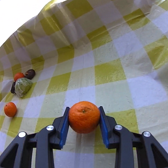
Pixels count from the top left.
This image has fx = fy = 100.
How far is the surface at (128, 60) from me, looking through this camera? Answer in a sentence.
Answer: In camera coordinates, the surface at (128, 60) has a depth of 171 mm.
Is the surface at (116, 144) more in the foreground than the plastic-wrapped green cabbage at pixel (23, 87)?
Answer: Yes.
am i right that the surface at (30, 91) is further from camera than the surface at (126, 42)
Answer: Yes.
Tell me the distance between the surface at (100, 31) and the plastic-wrapped green cabbage at pixel (23, 87). Answer in a sentence.
Answer: Measured in 3D, the distance from the surface at (100, 31) to the plastic-wrapped green cabbage at pixel (23, 87) is 261 mm.
What is the direct line distance between the surface at (128, 60) and the surface at (161, 91)? Answer in a sentence.
Answer: As the crow flies, the surface at (128, 60) to the surface at (161, 91) is 88 mm.
